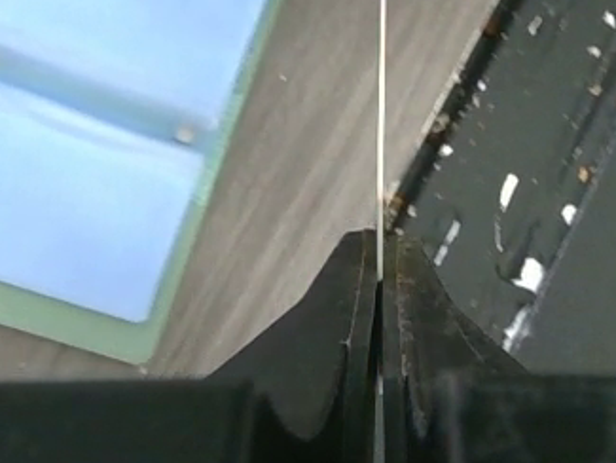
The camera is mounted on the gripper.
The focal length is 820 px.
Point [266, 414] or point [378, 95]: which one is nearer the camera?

Point [266, 414].

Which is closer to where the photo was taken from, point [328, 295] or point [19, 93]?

Point [328, 295].

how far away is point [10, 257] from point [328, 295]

~20.0 cm.

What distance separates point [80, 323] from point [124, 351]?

~1.7 cm.

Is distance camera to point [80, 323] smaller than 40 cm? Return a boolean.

True

